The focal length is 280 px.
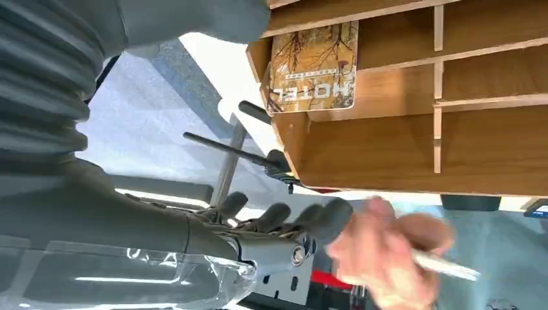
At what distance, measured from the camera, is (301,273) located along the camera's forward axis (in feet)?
3.230

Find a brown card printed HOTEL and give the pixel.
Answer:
[315,68]

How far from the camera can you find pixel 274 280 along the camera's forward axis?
979mm

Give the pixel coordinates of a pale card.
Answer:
[446,267]

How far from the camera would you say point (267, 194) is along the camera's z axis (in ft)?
10.151
